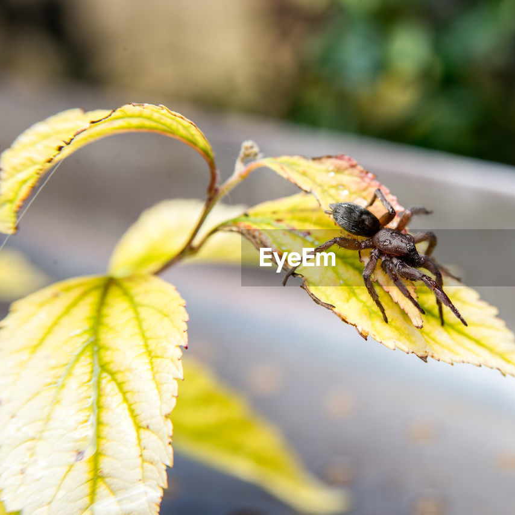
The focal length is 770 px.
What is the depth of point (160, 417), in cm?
6.9
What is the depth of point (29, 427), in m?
0.071
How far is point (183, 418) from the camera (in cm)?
10.7
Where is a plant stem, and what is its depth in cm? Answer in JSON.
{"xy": [214, 200], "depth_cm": 8.6}
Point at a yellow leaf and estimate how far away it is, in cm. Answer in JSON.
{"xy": [365, 314], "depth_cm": 7.4}
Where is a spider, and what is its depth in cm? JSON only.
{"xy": [389, 249], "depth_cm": 9.0}
